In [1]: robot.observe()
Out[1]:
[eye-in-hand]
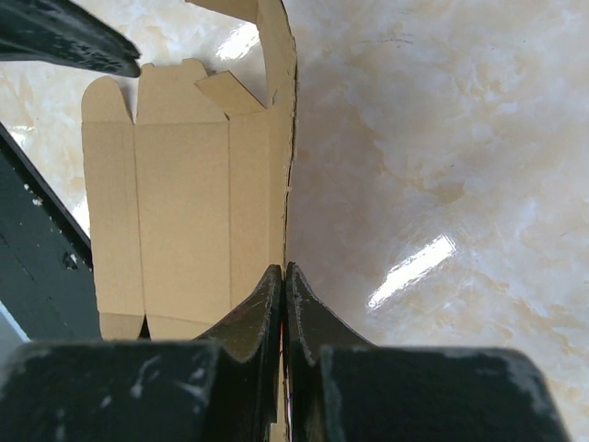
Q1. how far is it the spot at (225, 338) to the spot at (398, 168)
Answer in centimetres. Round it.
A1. Just about 22 cm.

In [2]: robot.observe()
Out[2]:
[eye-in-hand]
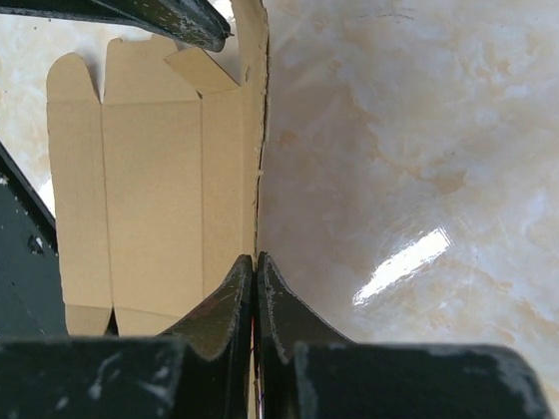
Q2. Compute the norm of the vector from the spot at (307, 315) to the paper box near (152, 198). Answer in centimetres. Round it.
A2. Roughly 25 cm.

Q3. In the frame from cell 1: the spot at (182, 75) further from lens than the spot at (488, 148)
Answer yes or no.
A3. Yes.

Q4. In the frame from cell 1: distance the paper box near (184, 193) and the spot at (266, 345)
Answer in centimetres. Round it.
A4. Close to 26 cm.

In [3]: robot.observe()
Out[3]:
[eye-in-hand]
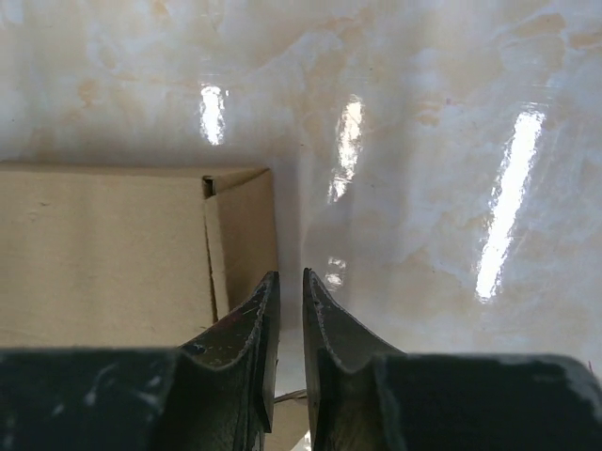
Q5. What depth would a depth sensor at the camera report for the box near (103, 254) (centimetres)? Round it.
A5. I'd estimate 14 cm.

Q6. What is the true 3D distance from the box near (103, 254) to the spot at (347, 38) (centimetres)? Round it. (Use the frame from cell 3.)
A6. ~13 cm

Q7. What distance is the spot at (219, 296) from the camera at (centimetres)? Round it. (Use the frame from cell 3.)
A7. The camera is 13 cm from the spot at (219, 296).

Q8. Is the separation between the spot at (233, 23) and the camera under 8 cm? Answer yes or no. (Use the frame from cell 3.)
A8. No.

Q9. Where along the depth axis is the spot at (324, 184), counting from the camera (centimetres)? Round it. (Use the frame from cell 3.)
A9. Roughly 16 cm from the viewpoint.

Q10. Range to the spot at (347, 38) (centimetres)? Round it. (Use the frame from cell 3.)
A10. 14 cm, roughly.

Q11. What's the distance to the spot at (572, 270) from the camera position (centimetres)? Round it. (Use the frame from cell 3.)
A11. The camera is 14 cm from the spot at (572, 270).

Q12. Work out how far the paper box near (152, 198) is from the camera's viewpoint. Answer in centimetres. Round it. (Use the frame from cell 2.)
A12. About 31 cm from the camera.

